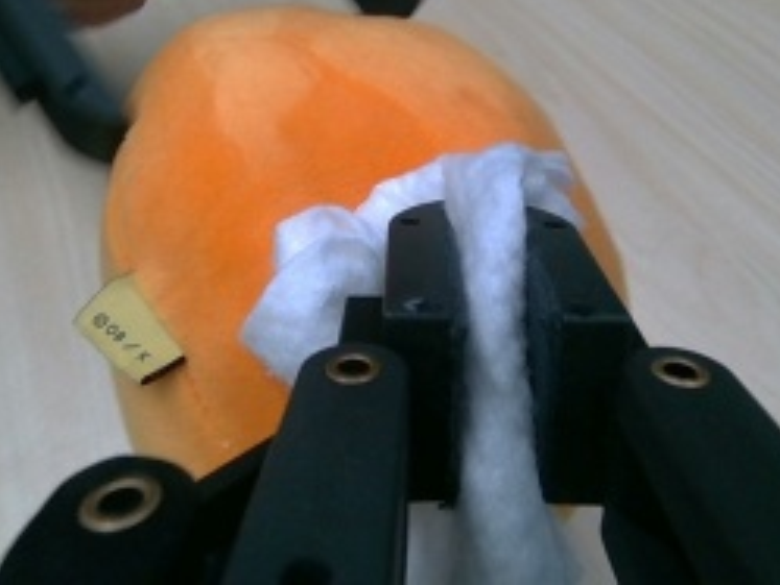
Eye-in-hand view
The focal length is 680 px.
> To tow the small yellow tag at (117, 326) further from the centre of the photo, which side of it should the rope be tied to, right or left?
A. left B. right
A
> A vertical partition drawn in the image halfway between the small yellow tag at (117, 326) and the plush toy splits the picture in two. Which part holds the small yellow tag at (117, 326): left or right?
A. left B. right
A
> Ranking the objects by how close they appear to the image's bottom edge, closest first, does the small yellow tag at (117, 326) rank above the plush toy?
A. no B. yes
B
